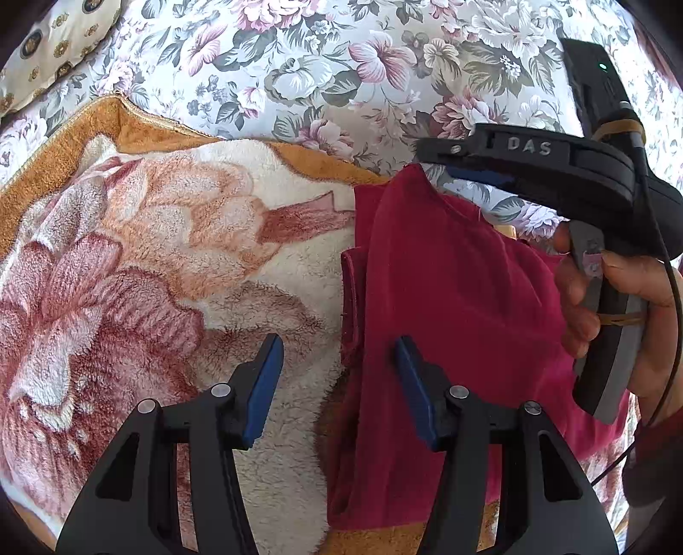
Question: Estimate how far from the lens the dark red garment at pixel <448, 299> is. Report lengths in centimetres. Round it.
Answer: 16 cm

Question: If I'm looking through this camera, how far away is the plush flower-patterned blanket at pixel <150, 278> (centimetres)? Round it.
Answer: 14 cm

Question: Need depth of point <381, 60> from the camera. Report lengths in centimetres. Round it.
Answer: 19 cm

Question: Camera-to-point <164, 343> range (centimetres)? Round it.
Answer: 12 cm

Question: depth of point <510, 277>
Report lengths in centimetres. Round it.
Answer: 18 cm

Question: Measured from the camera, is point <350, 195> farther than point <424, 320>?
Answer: yes

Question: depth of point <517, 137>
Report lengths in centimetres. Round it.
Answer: 8 cm

